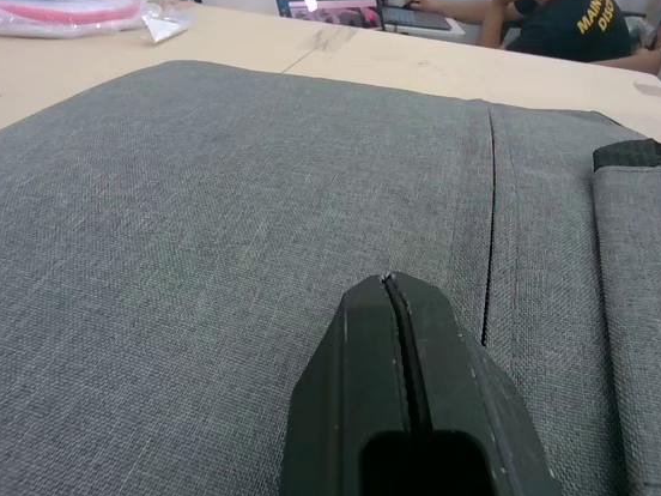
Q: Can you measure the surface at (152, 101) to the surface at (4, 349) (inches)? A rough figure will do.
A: 5
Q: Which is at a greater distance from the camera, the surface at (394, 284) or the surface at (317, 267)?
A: surface at (317, 267)
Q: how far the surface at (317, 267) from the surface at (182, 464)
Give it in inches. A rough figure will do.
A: 2
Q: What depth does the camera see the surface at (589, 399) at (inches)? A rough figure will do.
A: 3
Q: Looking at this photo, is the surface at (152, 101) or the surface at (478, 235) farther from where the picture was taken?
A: surface at (152, 101)
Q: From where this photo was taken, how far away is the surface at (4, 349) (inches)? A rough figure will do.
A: 4
